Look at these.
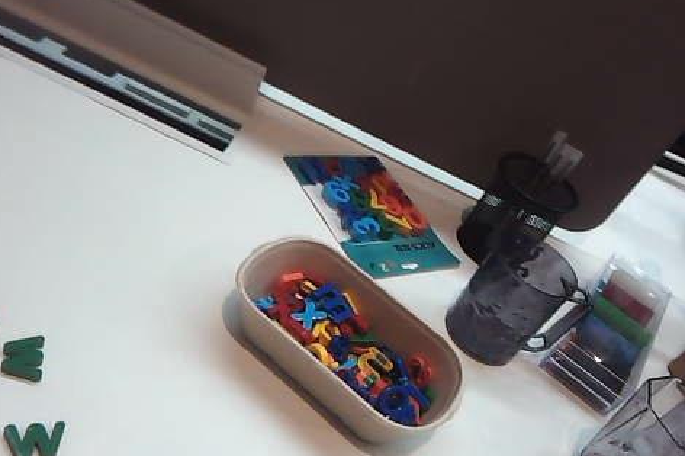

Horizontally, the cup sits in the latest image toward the right.
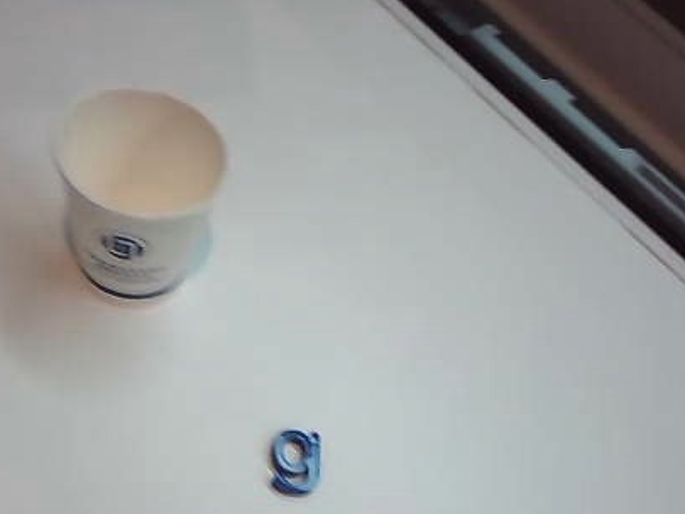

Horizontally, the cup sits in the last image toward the left.
